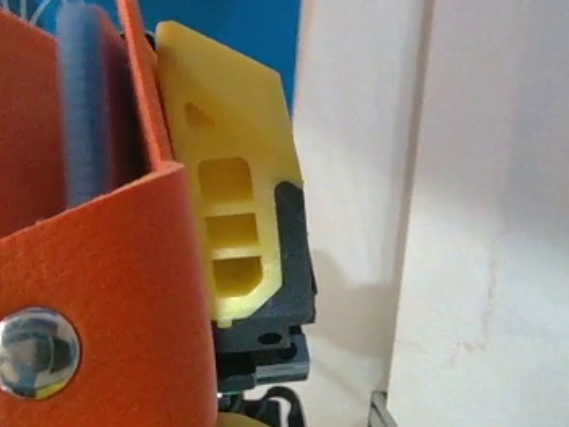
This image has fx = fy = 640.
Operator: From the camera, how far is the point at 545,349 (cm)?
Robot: The camera is 43.2 cm from the point at 545,349.
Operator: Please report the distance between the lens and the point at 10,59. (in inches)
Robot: Estimated at 3.6 in.
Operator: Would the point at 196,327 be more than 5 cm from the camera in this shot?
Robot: yes
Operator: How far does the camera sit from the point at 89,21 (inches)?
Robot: It's roughly 3.8 in from the lens.
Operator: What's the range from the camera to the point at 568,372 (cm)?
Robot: 40.6 cm from the camera.
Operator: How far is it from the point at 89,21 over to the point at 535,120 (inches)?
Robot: My estimate is 16.6 in.
